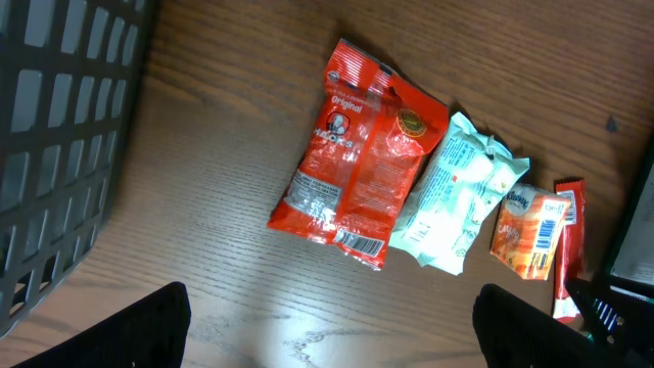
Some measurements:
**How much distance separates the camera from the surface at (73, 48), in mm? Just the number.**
156

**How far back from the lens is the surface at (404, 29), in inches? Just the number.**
10.9

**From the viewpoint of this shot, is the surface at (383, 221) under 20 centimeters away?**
Nope

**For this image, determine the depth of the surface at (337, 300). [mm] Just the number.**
328

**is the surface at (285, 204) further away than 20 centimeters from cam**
Yep

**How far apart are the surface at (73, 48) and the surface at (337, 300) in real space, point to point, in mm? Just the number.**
280

